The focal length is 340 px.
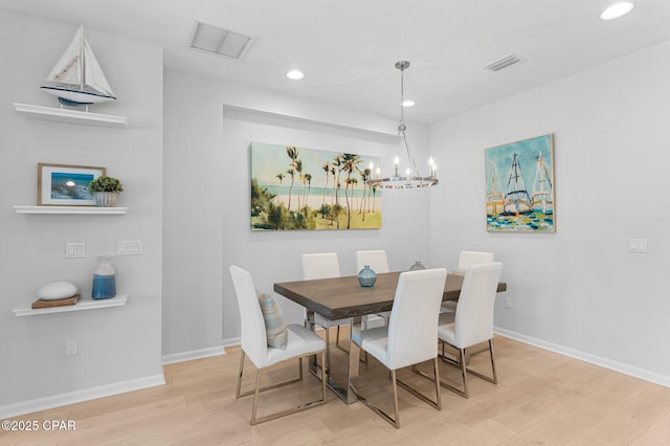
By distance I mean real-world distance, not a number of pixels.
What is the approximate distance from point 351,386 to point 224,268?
183 cm

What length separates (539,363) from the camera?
3152 mm

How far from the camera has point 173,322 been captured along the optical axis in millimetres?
3232

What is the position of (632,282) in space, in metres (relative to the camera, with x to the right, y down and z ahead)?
(2.56, 0.51, 2.95)

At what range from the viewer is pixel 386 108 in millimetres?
4297

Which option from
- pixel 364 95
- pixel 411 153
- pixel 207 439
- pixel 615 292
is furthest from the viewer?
pixel 411 153

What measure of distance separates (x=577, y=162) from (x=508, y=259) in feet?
4.03

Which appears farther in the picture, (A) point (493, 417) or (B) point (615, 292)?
(B) point (615, 292)

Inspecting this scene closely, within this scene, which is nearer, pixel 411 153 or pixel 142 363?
pixel 142 363

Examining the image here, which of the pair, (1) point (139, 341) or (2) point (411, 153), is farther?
(2) point (411, 153)

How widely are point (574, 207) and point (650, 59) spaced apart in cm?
134

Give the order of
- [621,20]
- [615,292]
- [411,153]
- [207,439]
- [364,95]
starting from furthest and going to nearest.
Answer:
[411,153]
[364,95]
[615,292]
[621,20]
[207,439]

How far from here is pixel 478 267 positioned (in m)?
2.49

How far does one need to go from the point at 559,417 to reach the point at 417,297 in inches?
49.8

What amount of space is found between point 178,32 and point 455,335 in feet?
10.2

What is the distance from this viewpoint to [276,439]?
6.70 feet

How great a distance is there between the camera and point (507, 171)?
391cm

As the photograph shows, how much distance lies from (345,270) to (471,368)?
1.81 meters

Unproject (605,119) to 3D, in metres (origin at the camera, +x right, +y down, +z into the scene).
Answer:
(2.46, -0.94, 3.13)

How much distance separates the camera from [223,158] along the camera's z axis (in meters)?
3.59

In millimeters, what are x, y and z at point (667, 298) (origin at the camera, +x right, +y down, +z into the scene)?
(2670, 610, 2760)

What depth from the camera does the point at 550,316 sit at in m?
3.53

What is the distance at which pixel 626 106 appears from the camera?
9.82ft
